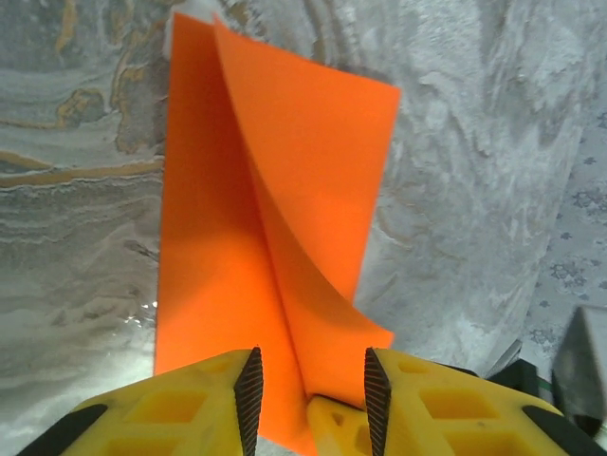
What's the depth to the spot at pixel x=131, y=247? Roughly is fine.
approximately 91 mm
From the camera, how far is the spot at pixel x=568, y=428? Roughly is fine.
approximately 56 mm
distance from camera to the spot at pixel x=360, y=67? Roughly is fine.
approximately 135 mm
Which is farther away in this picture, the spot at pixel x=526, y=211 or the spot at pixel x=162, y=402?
the spot at pixel x=526, y=211
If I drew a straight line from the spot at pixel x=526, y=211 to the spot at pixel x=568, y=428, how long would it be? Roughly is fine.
approximately 388 mm
